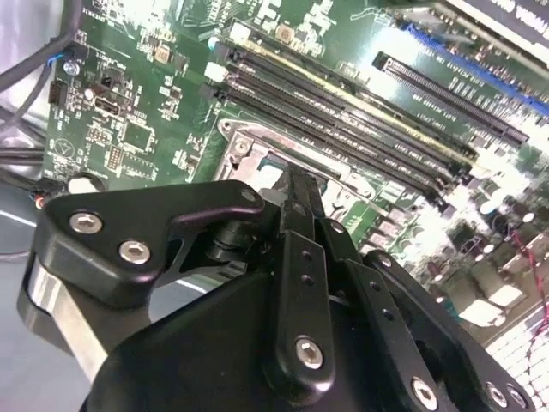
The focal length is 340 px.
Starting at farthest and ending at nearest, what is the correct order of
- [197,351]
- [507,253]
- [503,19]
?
[507,253], [503,19], [197,351]

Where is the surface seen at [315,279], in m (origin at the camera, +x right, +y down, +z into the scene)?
(0.010, 0.019, 0.084)

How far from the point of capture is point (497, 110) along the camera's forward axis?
18.2 centimetres

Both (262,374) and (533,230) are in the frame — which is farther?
(533,230)

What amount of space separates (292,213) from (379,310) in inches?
1.73

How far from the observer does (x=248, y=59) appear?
17.1 centimetres

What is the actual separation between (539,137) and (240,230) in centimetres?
18.5

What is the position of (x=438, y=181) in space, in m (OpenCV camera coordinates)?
(0.097, -0.013, 0.199)

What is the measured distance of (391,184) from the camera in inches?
8.19

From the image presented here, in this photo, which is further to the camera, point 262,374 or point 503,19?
point 503,19

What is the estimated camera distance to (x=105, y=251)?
0.07 m

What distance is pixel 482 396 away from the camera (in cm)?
7.5

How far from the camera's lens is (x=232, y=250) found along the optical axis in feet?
0.36

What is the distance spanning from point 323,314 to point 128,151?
17.6 cm

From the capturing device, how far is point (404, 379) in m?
0.07

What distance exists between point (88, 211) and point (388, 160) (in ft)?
0.55

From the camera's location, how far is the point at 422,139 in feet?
0.63

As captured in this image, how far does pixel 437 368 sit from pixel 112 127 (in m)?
0.20

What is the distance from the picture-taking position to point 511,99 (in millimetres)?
179

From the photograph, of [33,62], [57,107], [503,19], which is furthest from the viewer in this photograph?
[57,107]

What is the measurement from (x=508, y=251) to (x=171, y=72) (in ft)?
0.77

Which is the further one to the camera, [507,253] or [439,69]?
[507,253]

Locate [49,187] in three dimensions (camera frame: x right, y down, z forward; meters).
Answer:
(-0.141, -0.011, 0.212)
